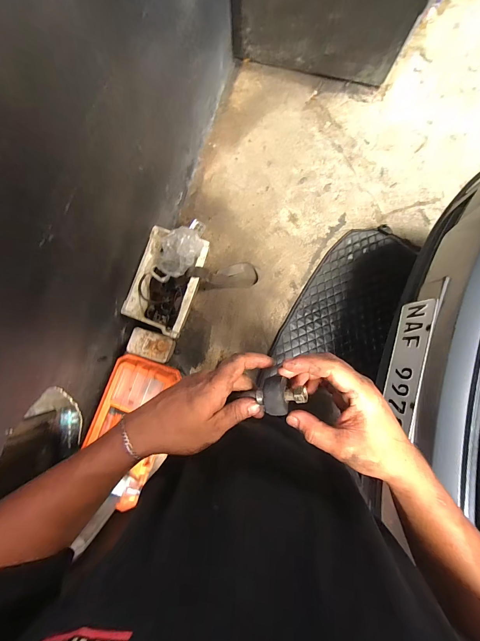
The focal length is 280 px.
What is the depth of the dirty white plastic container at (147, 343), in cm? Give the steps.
Opposite edges: (129, 338), (173, 352)
Physical size ≈ 18.8 cm
Apparent size = √((173 - 129)² + (352 - 338)²) = 46 px
Depth = focal length × physical size / apparent size = 280 × 18.8 / 46 = 114.4 cm
